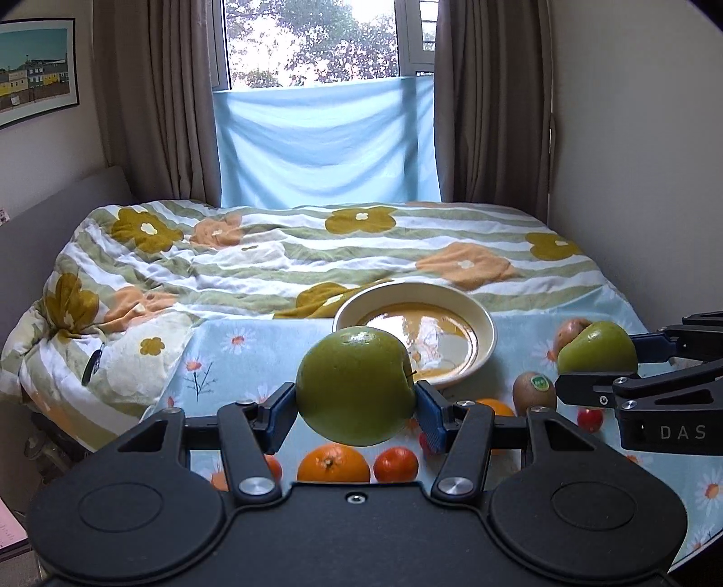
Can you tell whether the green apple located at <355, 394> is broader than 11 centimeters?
No
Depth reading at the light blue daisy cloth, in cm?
About 41.7 centimeters from the camera.
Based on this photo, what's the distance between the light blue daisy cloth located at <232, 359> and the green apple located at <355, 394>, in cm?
About 34.0 centimeters, straight-line.
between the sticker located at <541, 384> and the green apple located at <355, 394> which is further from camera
Probably the sticker.
